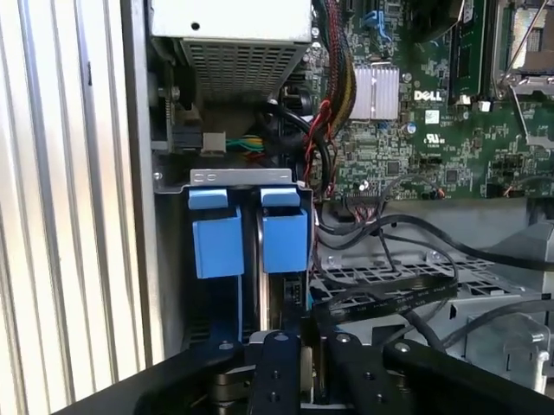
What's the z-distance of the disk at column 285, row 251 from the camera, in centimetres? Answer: Close to 15.6 cm.
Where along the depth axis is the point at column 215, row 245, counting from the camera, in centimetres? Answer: Maybe 15.2 cm.
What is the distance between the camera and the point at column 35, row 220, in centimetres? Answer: It's roughly 28.2 cm from the lens.
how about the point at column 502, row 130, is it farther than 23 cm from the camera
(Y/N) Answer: Y
